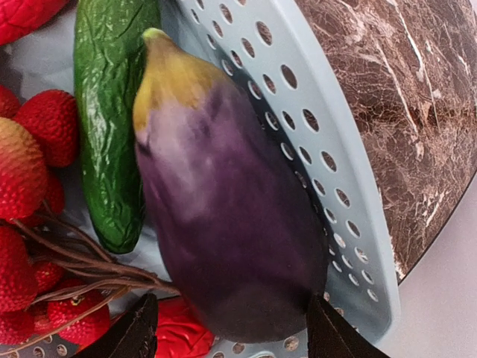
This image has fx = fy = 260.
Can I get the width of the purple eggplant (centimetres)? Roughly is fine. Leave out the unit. 6
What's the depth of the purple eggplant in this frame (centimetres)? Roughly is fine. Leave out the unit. 9
